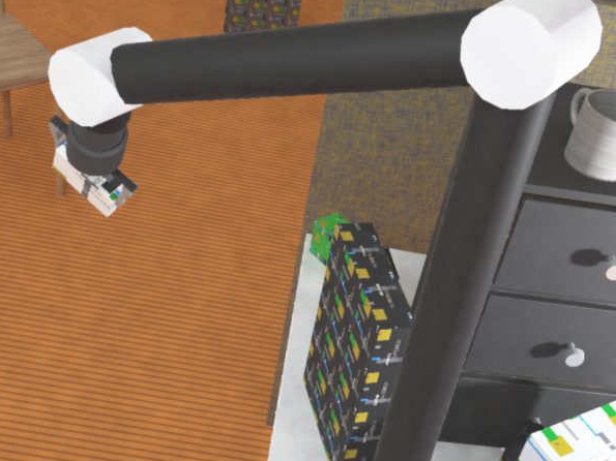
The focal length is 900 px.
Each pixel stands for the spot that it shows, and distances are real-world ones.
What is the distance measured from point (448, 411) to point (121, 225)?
1819 mm

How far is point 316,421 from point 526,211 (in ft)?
1.58

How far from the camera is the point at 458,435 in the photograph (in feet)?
4.34

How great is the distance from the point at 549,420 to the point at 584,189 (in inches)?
15.75

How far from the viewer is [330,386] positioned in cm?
126.8

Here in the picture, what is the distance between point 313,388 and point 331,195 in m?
0.62

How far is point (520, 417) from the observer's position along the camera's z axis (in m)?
1.29

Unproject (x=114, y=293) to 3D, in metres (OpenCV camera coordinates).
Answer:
(-0.562, 0.182, 2.660)

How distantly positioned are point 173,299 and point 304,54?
1957 millimetres

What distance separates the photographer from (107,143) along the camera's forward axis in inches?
40.82

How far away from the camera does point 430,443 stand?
3.183 feet

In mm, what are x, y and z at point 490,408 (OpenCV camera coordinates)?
(262, 257, 1286)

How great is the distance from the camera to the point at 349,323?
117.9 cm

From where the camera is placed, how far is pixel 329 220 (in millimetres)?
1623

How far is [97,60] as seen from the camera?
2.989 feet

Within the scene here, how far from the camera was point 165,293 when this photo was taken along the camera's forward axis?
8.828 ft

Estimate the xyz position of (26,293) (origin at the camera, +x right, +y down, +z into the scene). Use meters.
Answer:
(-0.797, 0.178, 2.609)
